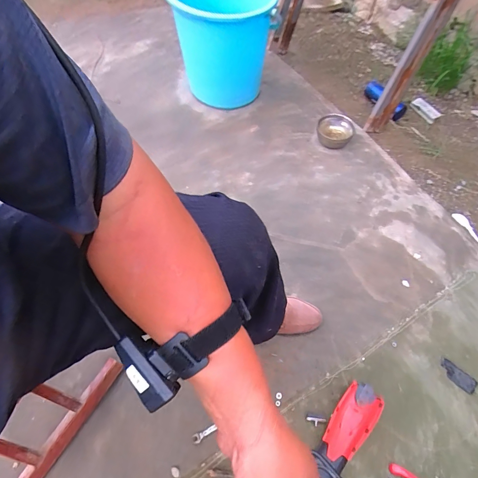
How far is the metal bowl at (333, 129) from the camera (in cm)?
110.0
